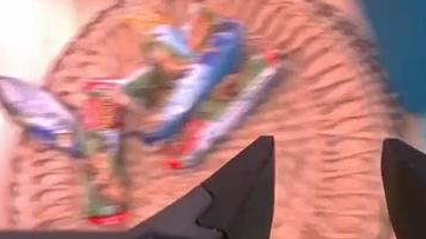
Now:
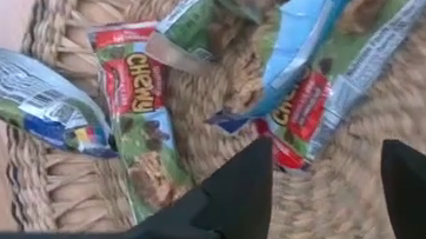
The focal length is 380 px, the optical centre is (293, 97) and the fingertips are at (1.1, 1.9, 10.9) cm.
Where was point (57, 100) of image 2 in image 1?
[55, 118]
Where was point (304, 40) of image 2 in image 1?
[187, 99]
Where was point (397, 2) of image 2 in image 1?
[247, 86]
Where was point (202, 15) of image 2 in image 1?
[147, 80]
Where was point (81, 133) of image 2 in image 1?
[65, 137]
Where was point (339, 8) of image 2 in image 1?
[212, 85]
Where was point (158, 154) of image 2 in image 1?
[105, 155]
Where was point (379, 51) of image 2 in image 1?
[237, 111]
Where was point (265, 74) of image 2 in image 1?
[164, 114]
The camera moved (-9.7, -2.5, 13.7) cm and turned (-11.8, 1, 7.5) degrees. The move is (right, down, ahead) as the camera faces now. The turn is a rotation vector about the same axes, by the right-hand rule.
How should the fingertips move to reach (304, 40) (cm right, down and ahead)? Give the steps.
Same point in image 1: (187, 99)
Lens distortion: small
Without the rotation = (187, 99) rotated by (11.8, -1, -7.5) degrees = (174, 34)
Parallax in x = 174 - 304 = -130 px
Pixels from centre = 174 - 293 = -119 px
Depth = (focal length * move right - pixels from centre * move ahead) / parallax = (380 * (-9.7) - (-119) * 13.7) / (-130) = (-3686 - (-1630.3)) / (-130) = -2055.7 / (-130) = 15.8 cm
Right of the camera = (x - centre x) * depth / focal length = (304 - 293) * 15.8 / 380 = 0.5 cm
Down from the camera = (y - centre y) * depth / focal length = (40 - 97) * 15.8 / 380 = -2.4 cm
Offset = (right, down, depth) - fingertips = (0.5, -2.4, 15.8) - (1.1, 1.9, 10.9) = (-0.6, -4.3, 4.9) cm
Between the fingers? no
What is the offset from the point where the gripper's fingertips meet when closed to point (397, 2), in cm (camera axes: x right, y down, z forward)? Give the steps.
Same point in image 1: (247, 86)
Lens distortion: small
Without the rotation = (247, 86) rotated by (11.8, -1, -7.5) degrees = (233, 13)
Parallax in x = 233 - 397 = -164 px
Pixels from centre = 233 - 293 = -60 px
Depth = (focal length * move right - pixels from centre * move ahead) / parallax = (380 * (-9.7) - (-60) * 13.7) / (-164) = (-3686 - (-822)) / (-164) = -2864 / (-164) = 17.5 cm
Right of the camera = (x - centre x) * depth / focal length = (397 - 293) * 17.5 / 380 = 4.8 cm
Down from the camera = (y - centre y) * depth / focal length = (2 - 97) * 17.5 / 380 = -4.4 cm
Offset = (right, down, depth) - fingertips = (4.8, -4.4, 17.5) - (1.1, 1.9, 10.9) = (3.7, -6.3, 6.6) cm
Between the fingers? no
